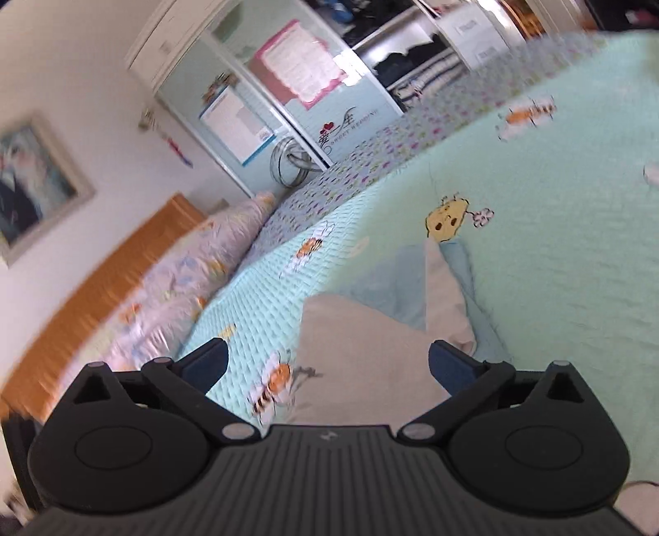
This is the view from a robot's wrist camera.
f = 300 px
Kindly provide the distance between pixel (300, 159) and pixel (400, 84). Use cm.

102.3 centimeters.

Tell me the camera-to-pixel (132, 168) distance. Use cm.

177.4 centimeters.

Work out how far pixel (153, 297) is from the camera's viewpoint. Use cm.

98.6 centimeters.

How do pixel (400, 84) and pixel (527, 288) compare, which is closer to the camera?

Pixel (527, 288).

